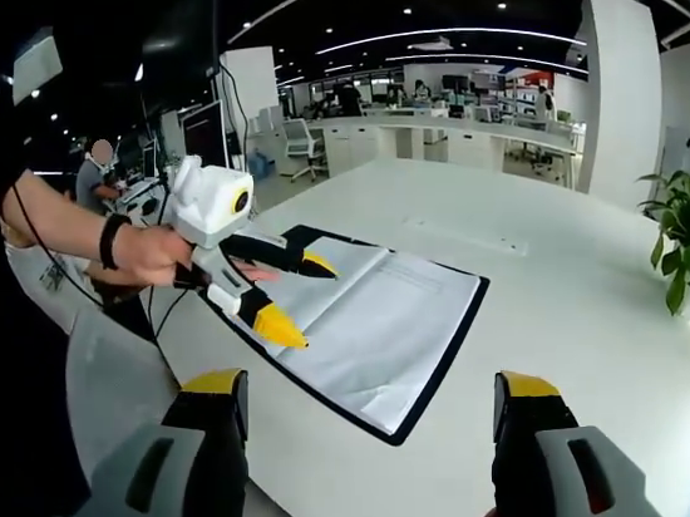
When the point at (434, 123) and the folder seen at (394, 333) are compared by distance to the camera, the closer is the folder seen at (394, 333).
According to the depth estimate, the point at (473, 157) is 2067 mm from the camera.
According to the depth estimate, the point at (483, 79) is 3565 mm from the camera.
